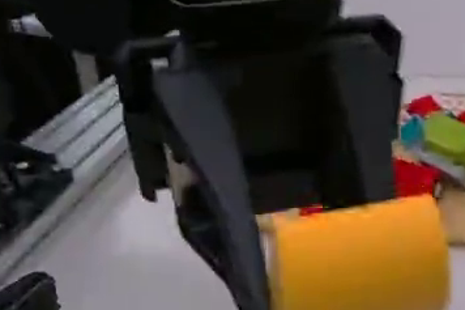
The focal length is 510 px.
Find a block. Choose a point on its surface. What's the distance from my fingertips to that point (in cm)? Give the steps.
Where the fingertips would meet: at (291, 297), depth ~ 9.5 cm
Block: at (357, 266), depth ~ 11.7 cm
Forward = object depth - fingertip depth = 11.7 - 9.5 = 2.2 cm
Right of the fingertips ~ 1.5 cm
Down from the fingertips ~ 0.1 cm
Straight-line distance = sqrt(forward**2 + right**2 + down**2) = sqrt(2.2**2 + 1.5**2 + 0.1**2) = 2.7 cm
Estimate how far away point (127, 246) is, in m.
0.492
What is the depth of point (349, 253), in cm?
11.8
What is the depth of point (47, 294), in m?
0.091
